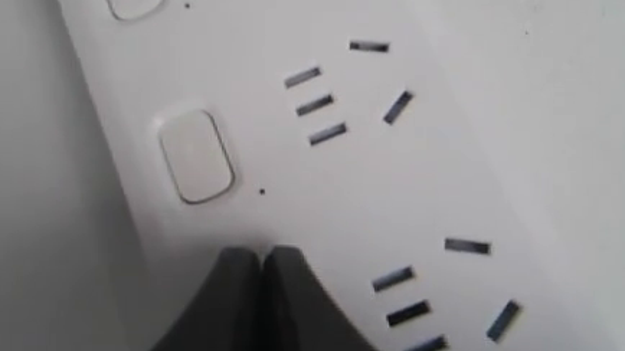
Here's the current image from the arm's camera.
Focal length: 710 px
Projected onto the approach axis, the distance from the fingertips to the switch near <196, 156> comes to 1.7 cm.
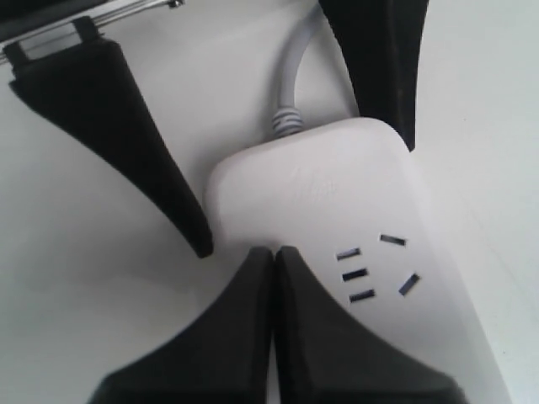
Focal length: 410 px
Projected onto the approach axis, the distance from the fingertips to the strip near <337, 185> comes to 1.2 cm.
